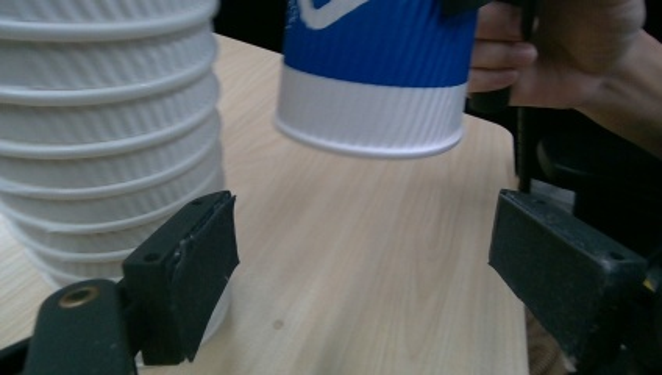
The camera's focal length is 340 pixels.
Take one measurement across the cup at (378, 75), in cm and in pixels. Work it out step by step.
Actual size ≈ 6.4 cm
Endpoints: (283, 64), (464, 86)
Size in pixels = √((464 - 283)² + (86 - 64)²) = 182 px
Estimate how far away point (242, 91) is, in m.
0.423
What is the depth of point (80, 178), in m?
0.095
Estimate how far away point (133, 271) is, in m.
0.062
